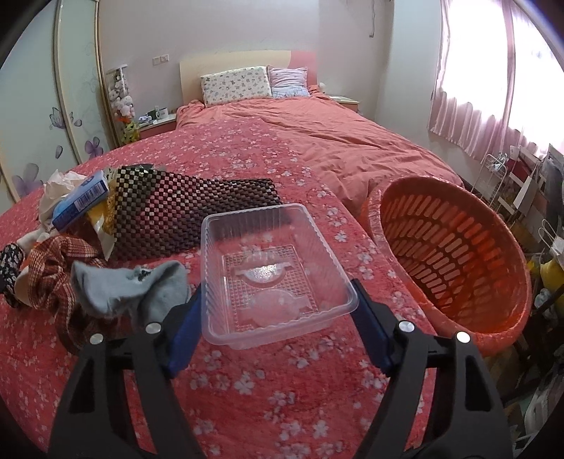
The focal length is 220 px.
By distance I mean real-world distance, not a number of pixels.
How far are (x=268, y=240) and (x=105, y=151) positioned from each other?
7.808 ft

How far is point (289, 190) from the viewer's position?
8.99 inches

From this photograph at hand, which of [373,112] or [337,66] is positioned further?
[373,112]

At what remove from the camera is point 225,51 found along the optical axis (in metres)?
1.634

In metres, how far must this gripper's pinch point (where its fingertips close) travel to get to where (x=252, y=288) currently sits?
0.020

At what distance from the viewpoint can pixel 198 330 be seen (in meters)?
0.090

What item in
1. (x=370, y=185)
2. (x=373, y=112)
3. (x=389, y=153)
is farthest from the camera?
(x=373, y=112)

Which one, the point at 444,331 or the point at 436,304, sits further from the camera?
the point at 436,304

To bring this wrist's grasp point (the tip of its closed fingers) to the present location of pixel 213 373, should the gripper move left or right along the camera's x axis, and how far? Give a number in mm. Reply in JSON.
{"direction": "left", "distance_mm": 39}

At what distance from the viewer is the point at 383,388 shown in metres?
0.090

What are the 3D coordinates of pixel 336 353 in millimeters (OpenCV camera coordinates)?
(32, 72, 110)

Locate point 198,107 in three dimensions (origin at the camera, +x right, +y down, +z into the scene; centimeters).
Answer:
(-75.0, -112.9, 165.4)

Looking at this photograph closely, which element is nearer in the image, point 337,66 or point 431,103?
point 431,103

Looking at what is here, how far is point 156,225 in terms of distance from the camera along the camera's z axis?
164mm

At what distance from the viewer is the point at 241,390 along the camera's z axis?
9.4 centimetres

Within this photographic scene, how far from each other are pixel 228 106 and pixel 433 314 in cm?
200.1

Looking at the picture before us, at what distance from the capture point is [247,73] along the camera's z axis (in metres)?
1.721

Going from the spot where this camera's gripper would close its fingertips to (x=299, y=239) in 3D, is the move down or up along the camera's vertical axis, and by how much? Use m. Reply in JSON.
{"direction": "up", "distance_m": 0.031}

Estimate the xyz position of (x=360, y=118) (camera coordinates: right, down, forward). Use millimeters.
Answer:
(608, -856, 1421)

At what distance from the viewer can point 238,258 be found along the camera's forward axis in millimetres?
154

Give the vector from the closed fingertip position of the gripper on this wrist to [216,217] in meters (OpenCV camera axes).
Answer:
(-0.045, -0.046, 0.014)

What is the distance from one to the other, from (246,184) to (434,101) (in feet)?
8.781

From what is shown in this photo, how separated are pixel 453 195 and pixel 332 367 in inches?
13.46

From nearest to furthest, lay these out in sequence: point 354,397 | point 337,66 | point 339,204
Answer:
point 354,397, point 339,204, point 337,66

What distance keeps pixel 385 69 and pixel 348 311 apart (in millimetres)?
3398

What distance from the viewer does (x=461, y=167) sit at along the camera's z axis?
168.3cm

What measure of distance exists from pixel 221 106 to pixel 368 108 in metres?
2.144
